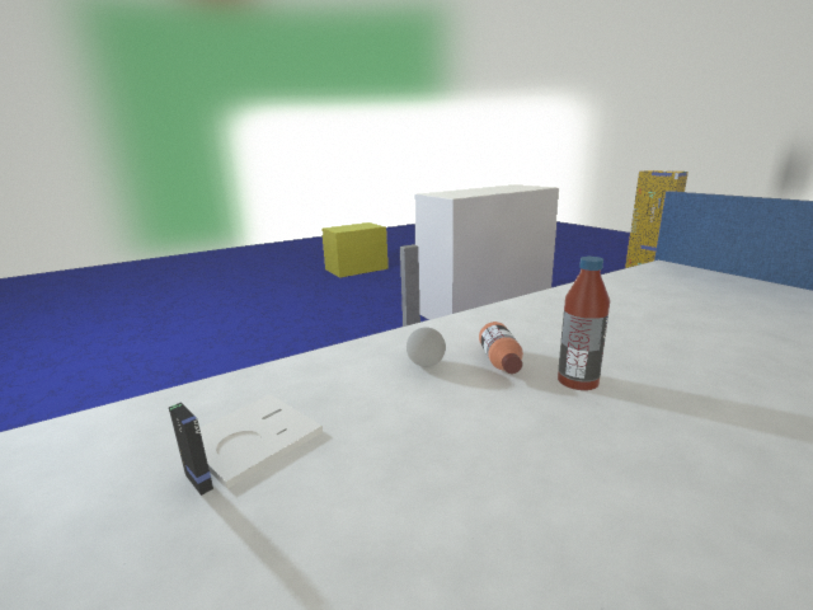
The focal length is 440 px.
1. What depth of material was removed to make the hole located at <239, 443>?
0.3 cm
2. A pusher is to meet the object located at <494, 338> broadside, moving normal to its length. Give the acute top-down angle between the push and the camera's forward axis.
85°
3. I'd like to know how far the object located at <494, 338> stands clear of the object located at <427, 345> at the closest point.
6.7 cm
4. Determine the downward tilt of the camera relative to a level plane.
20°
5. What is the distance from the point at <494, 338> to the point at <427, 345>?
11.3 cm
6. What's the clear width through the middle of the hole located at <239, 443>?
5.4 cm
